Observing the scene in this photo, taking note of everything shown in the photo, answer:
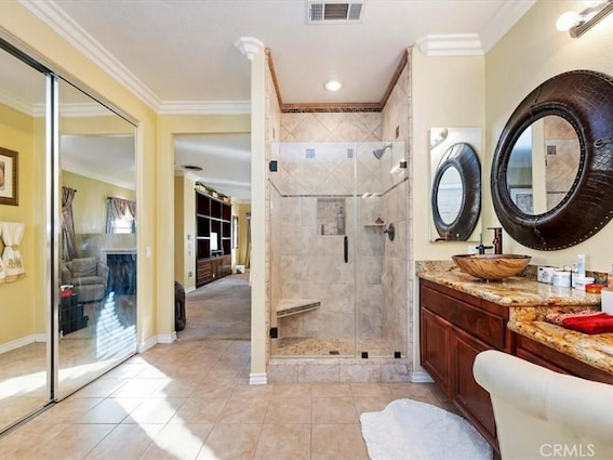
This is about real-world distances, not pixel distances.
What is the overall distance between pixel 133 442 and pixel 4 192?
2.39m

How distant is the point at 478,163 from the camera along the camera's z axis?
2.38 metres

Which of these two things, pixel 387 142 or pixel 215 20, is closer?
pixel 215 20

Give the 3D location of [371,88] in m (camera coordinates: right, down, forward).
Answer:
(0.70, -1.52, 3.16)

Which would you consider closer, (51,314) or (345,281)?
(51,314)

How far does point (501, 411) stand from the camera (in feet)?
2.45

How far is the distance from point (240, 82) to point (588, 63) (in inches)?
107

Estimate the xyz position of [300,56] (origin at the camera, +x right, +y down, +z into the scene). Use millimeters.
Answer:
(-54, -1528, 2610)

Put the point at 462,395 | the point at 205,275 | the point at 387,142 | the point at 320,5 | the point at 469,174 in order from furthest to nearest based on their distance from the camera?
the point at 205,275, the point at 387,142, the point at 469,174, the point at 320,5, the point at 462,395

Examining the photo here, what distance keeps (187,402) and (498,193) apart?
2.76 m

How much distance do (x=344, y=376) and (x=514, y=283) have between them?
149cm

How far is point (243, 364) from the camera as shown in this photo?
111 inches

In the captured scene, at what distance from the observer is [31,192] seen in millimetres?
2518

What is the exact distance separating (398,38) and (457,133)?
0.90 m

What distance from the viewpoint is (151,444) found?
174 cm

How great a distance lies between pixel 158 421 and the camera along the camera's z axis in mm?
1950

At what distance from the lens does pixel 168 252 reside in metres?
3.50

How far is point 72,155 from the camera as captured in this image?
247 cm

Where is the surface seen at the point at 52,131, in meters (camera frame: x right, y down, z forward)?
(-1.92, -0.74, 2.25)

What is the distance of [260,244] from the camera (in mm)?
2481

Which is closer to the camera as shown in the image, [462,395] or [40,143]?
[462,395]

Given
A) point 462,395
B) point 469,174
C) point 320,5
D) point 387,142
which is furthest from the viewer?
point 387,142

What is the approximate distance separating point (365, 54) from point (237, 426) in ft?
9.90
